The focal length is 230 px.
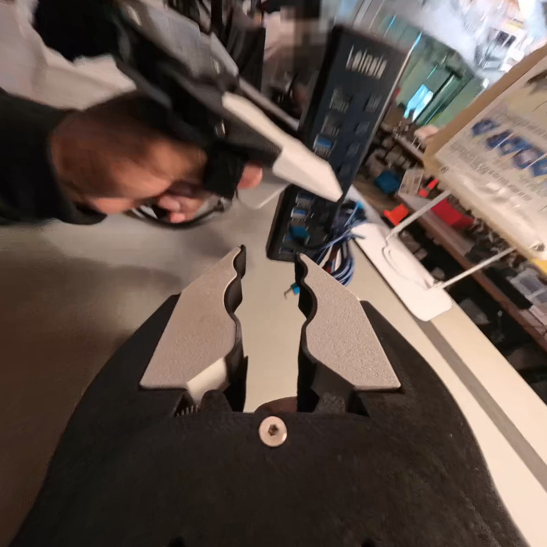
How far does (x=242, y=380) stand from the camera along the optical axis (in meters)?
0.19

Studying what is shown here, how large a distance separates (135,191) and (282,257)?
124 millimetres

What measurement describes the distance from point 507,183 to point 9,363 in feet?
2.00

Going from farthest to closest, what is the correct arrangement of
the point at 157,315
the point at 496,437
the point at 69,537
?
the point at 496,437 → the point at 157,315 → the point at 69,537

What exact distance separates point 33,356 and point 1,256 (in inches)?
3.35

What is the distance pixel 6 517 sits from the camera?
0.353 ft

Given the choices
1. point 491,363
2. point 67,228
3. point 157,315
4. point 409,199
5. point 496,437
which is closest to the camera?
point 157,315

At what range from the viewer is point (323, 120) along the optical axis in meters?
0.15

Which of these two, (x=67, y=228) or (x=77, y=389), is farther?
(x=67, y=228)

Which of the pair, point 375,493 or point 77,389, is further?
point 77,389

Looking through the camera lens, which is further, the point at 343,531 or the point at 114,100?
the point at 114,100

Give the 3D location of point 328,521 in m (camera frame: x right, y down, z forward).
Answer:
(0.009, 0.042, 0.040)

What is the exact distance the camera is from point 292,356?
22.9 centimetres

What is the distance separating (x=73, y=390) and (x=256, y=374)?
12.5cm

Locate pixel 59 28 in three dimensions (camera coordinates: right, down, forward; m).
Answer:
(-0.109, -0.125, 0.117)

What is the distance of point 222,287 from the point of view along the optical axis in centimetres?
10.1

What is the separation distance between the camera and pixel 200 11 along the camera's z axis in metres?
3.05

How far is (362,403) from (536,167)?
0.50m

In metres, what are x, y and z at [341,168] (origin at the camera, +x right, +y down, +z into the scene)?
(0.049, -0.076, 0.166)

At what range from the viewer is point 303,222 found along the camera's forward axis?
0.635 feet

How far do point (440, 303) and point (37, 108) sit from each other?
1.865 ft

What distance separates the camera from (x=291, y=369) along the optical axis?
0.721 ft

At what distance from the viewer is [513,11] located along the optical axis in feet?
13.32
